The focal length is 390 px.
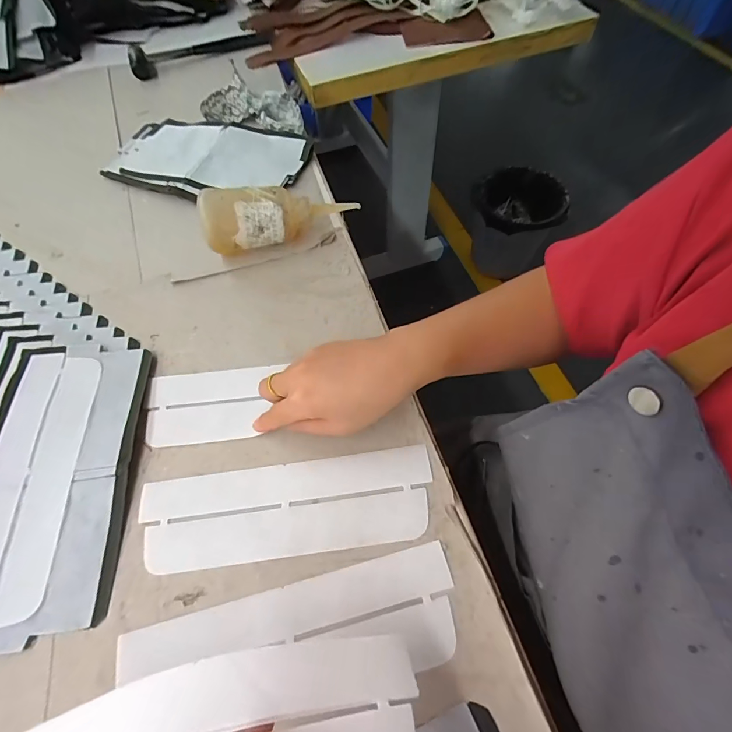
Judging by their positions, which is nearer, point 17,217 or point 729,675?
point 729,675

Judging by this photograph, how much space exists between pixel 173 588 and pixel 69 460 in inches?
5.61

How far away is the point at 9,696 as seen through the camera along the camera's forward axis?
0.25 m

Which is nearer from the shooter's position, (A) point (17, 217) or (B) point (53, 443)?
(B) point (53, 443)

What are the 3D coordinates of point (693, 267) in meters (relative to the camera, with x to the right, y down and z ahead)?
(0.158, -0.047, 0.187)

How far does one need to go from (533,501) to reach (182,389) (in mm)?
305

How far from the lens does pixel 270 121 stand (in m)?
0.54

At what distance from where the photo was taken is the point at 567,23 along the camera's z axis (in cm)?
65.1

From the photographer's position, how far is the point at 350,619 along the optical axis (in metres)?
0.26

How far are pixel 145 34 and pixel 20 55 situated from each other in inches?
8.38

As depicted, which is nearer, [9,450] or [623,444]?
[623,444]

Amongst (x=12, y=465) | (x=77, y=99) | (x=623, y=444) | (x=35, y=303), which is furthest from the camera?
(x=77, y=99)

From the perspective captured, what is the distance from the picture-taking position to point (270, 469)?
1.042 ft

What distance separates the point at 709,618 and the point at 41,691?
0.38 m

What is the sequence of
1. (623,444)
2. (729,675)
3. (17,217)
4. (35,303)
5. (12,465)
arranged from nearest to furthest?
(729,675)
(623,444)
(12,465)
(35,303)
(17,217)

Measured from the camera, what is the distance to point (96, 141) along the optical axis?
570 millimetres

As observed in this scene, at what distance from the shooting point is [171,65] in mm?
675

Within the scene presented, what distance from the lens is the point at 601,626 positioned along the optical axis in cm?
19.8

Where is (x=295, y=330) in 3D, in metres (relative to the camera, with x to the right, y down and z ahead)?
(-0.070, -0.035, 0.386)

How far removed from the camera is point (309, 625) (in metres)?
0.26

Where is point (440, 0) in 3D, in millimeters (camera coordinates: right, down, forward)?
(127, -620, 660)

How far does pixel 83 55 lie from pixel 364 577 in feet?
3.27

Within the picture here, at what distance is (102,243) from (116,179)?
0.12m
